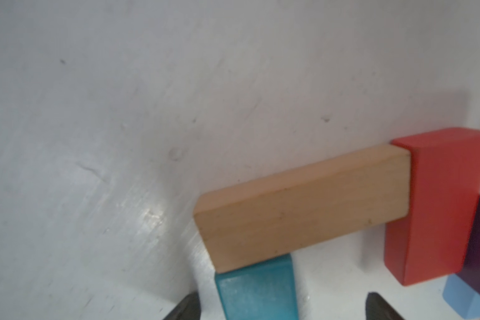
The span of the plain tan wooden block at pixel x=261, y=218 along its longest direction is 3 inches.
